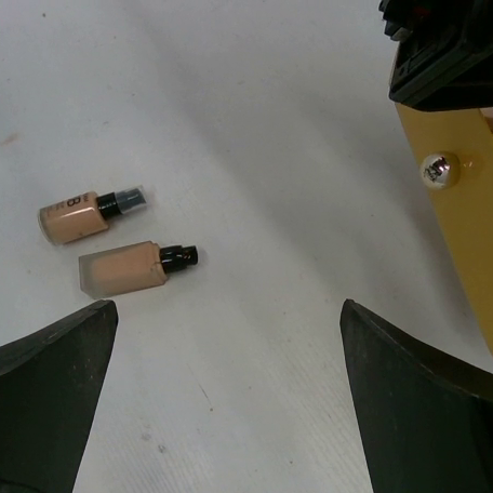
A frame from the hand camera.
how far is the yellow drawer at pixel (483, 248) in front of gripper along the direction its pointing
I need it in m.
0.072 metres or so.
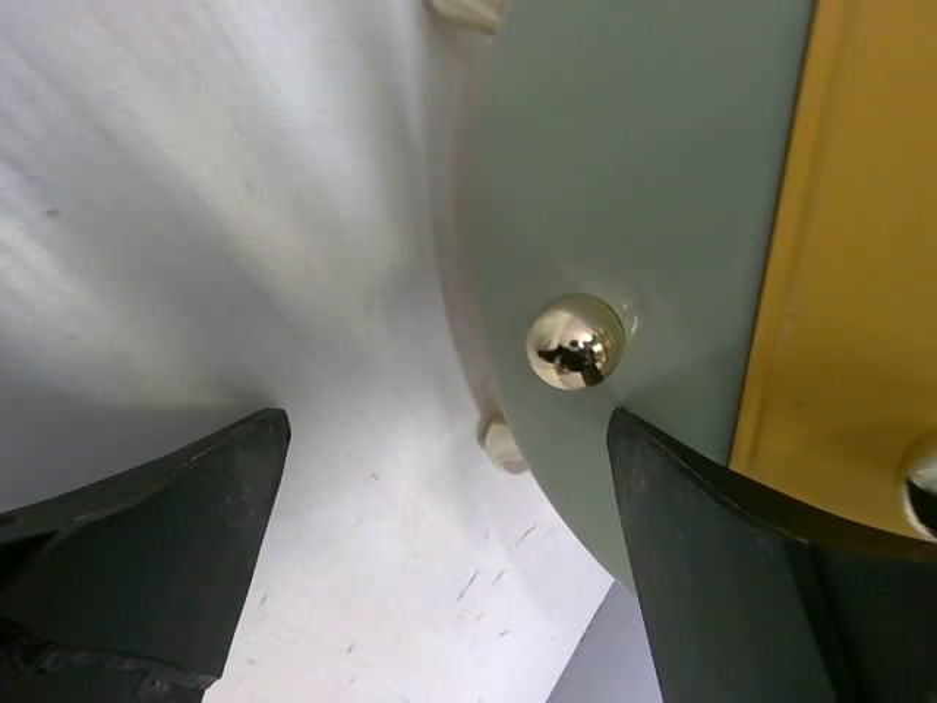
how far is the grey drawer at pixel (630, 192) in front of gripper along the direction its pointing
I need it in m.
0.015 metres or so.
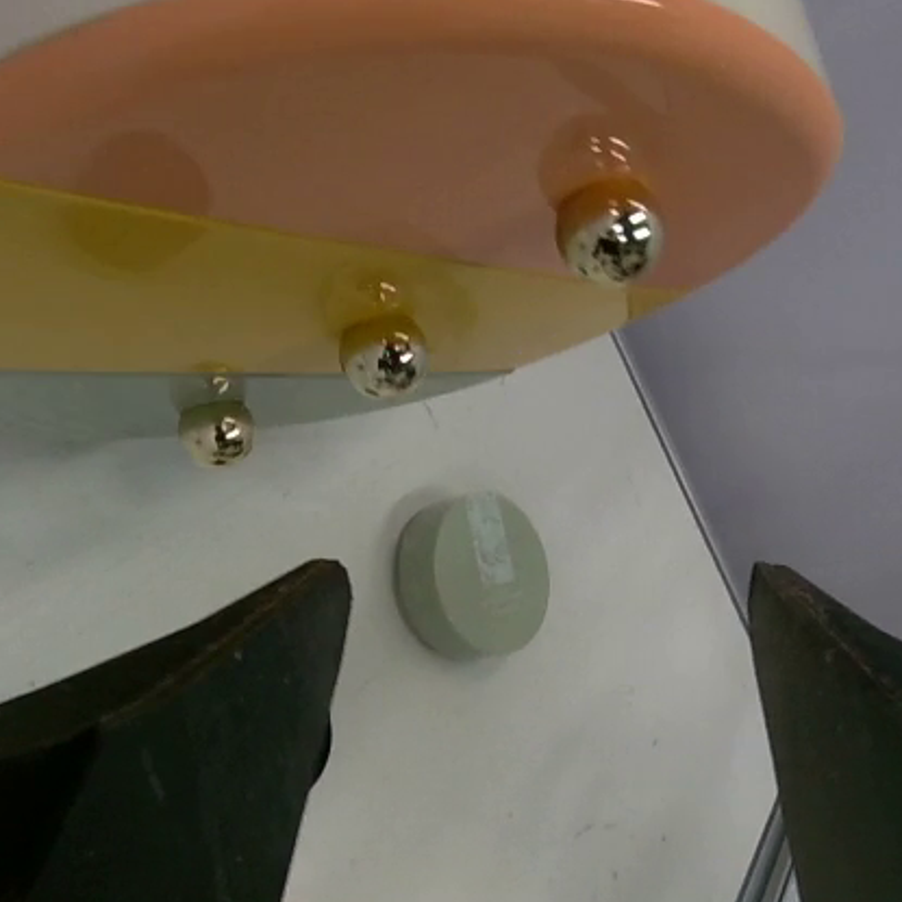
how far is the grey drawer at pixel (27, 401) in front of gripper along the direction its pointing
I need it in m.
0.071 metres or so.
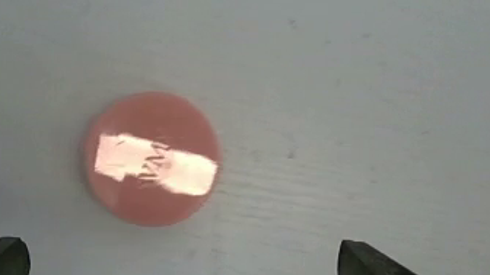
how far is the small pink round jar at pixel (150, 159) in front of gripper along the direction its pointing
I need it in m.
0.065 metres or so.
